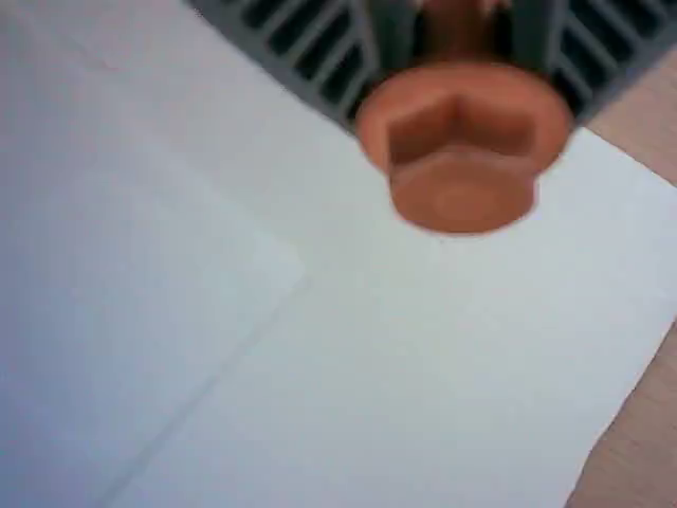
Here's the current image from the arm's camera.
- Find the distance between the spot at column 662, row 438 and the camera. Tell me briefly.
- Approximately 24.7 cm.
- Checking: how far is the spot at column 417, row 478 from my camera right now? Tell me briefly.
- Close to 25.4 cm.
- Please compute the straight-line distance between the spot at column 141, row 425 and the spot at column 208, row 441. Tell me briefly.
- Close to 3.8 cm.
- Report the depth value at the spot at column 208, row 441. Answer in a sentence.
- I'd estimate 25.9 cm.
